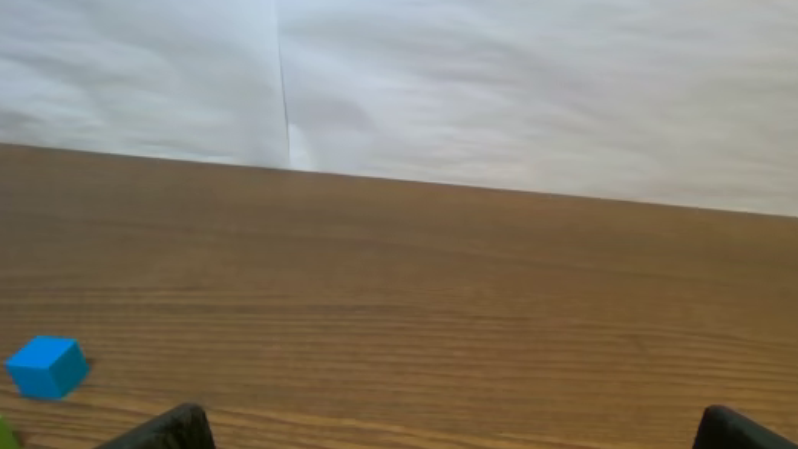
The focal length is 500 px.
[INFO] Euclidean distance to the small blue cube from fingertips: 31.2 cm
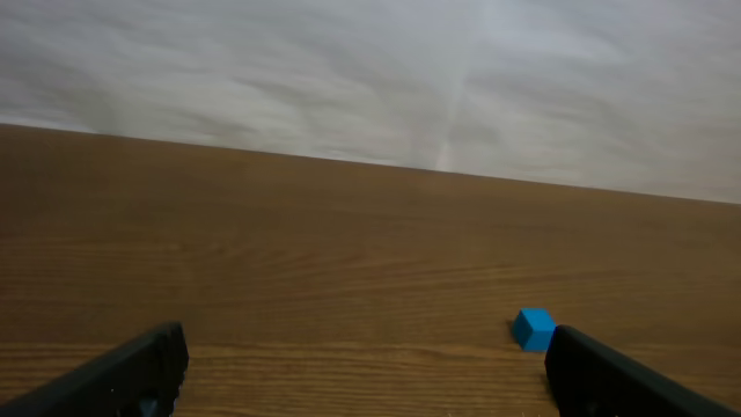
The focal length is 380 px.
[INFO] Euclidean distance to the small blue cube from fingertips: 28.9 cm
